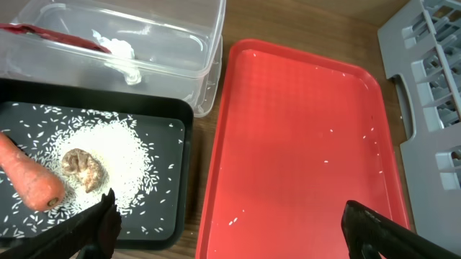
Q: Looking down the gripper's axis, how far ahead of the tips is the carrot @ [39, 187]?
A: It's 5 in.
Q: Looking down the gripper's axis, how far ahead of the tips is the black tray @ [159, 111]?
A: It's 9 in.
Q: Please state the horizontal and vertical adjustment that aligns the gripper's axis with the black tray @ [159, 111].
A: It's 4 in to the left and 2 in down in the gripper's frame.
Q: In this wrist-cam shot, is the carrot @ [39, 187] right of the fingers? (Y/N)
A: N.
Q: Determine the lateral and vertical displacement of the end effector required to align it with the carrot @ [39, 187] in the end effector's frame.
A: The sideways and vertical offset from the gripper's axis to the carrot @ [39, 187] is 8 in to the left and 3 in down.
